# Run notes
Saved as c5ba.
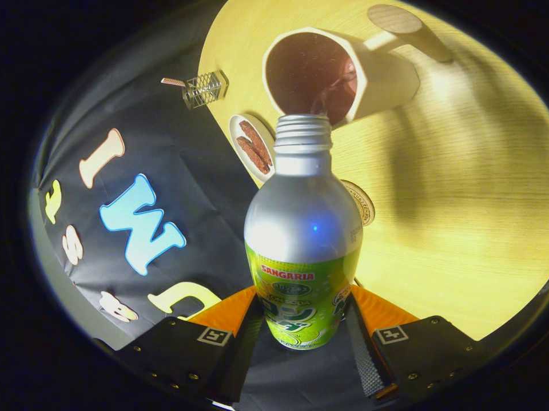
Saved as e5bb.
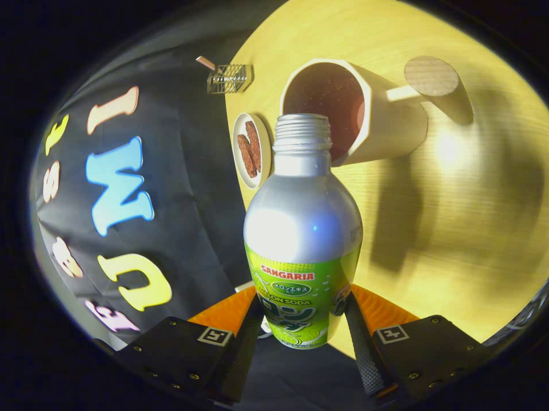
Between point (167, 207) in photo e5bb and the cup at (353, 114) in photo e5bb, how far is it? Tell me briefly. About 0.640 m apart.
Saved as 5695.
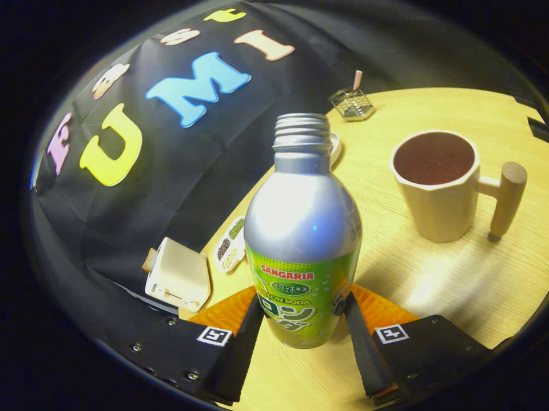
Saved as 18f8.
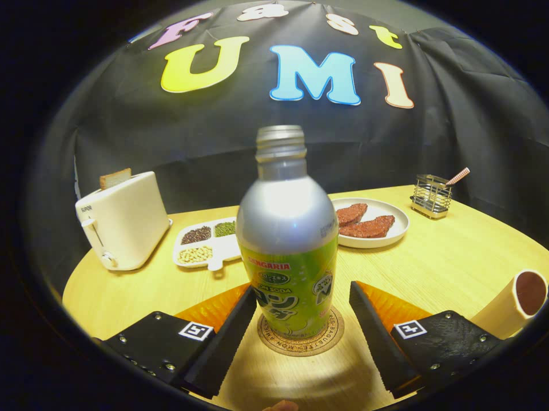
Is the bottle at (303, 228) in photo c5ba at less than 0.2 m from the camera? yes
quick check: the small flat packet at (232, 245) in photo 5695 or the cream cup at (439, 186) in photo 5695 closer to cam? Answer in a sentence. I'd say the cream cup.
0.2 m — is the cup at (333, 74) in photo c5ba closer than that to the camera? yes
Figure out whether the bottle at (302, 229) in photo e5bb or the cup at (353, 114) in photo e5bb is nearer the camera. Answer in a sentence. The bottle sits closer.
